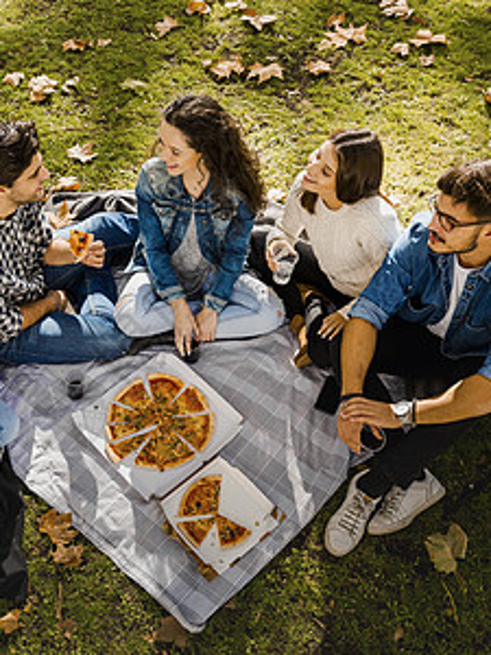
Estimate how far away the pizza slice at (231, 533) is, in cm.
377.1
